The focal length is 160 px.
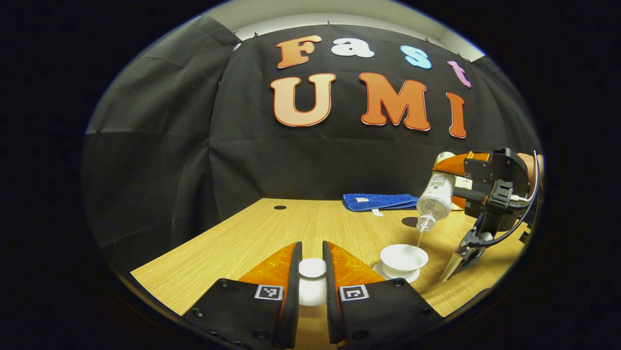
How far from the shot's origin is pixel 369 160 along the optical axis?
0.677 metres

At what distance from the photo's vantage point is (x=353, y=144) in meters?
0.668

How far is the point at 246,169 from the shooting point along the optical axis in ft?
2.351

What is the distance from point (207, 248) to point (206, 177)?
1.540 feet

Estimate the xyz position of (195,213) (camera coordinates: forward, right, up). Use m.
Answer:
(0.525, -0.506, -0.174)

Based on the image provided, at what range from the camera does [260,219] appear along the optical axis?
48.5 centimetres

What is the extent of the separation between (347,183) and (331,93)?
0.493 metres

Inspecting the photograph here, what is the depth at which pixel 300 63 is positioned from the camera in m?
0.597

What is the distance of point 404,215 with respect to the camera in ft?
1.655

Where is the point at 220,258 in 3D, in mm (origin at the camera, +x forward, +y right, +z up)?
(232, -182, -184)

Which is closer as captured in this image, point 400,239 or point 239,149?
point 400,239

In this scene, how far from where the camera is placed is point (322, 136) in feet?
2.216

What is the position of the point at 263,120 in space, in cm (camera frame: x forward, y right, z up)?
(68.6, -23.0, 31.6)

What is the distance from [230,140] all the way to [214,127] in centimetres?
12.0

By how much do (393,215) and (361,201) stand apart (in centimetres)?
17.0

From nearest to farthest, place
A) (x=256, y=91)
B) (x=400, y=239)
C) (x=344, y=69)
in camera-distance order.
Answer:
(x=400, y=239) → (x=344, y=69) → (x=256, y=91)

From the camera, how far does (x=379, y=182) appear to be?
69.6 cm

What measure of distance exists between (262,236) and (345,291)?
1.171 ft

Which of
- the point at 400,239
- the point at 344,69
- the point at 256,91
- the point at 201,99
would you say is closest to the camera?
the point at 400,239

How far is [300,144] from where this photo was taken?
2.278ft

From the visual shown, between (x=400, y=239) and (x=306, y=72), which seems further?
(x=306, y=72)

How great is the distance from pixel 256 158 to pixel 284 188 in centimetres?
21.6
